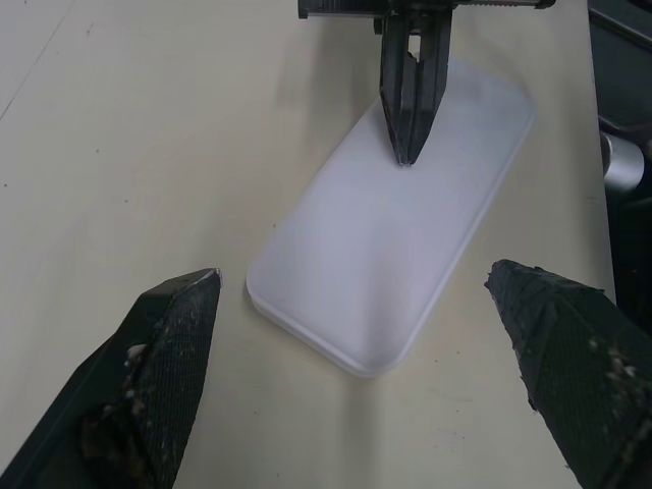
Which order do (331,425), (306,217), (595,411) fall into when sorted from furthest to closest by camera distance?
(306,217) → (331,425) → (595,411)

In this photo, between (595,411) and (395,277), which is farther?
(395,277)

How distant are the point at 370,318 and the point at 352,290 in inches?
0.64

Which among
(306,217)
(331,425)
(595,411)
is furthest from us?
(306,217)

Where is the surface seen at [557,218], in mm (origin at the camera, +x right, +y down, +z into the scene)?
(134, -16, 230)

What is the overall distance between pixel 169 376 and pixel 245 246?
5.68 inches

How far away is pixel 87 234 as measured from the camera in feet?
0.712

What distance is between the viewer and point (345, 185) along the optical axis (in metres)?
0.226

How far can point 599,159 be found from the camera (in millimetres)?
250

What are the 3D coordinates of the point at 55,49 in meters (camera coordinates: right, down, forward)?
(-0.181, -0.133, 0.267)

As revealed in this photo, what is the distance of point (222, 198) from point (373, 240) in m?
0.086

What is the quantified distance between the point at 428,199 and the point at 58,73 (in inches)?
9.84

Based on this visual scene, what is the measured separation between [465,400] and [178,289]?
0.518ft

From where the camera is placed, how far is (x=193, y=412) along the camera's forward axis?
3.13 inches

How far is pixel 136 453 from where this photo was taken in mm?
60

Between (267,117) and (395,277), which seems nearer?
(395,277)

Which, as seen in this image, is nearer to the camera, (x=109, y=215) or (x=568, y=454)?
(x=568, y=454)

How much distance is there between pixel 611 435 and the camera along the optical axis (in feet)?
0.203

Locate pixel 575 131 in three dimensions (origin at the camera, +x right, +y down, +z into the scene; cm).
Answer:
(16.0, -7.4, 25.5)

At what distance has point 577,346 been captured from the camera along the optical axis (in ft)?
0.228

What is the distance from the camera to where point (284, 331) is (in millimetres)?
198

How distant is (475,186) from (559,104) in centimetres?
9.7

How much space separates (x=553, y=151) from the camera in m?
0.248
